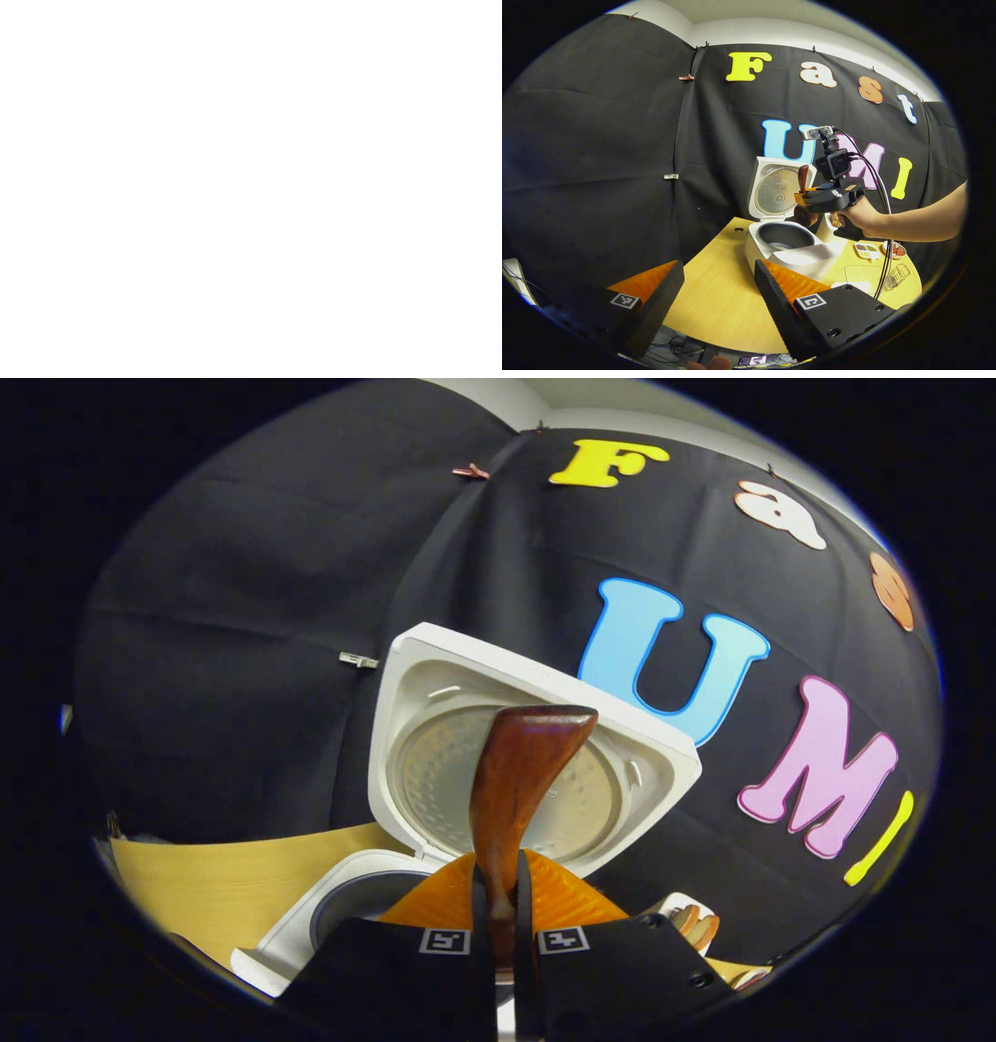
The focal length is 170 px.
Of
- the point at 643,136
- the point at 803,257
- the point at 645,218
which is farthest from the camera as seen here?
the point at 645,218

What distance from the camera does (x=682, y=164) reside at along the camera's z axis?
3.027 feet

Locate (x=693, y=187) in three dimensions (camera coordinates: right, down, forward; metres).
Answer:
(-0.342, 0.012, 0.969)

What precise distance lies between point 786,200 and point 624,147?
2.398 feet

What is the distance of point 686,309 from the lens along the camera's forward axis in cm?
27.7

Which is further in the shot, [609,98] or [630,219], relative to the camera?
[630,219]

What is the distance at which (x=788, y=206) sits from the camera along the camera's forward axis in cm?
63.4

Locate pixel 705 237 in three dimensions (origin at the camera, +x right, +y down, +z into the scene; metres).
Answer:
(-0.292, 0.423, 1.059)

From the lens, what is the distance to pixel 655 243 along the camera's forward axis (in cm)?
80.3

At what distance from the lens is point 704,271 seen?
1.483 feet

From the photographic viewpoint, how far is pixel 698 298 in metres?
0.33

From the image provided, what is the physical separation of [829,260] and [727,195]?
28.70 inches

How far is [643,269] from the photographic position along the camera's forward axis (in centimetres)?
70.1

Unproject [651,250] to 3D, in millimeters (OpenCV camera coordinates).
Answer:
(-556, 443, 776)

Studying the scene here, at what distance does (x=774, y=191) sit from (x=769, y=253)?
0.25 meters

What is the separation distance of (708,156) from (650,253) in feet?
2.50

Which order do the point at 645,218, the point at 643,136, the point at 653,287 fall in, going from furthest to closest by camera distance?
the point at 645,218 > the point at 643,136 > the point at 653,287

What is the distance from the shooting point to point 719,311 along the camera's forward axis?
0.983 feet

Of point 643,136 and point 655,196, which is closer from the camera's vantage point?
point 643,136

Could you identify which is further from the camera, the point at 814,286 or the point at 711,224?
the point at 711,224

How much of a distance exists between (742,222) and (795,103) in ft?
2.76

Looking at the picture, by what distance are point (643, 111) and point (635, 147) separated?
0.712ft

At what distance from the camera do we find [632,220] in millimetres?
642
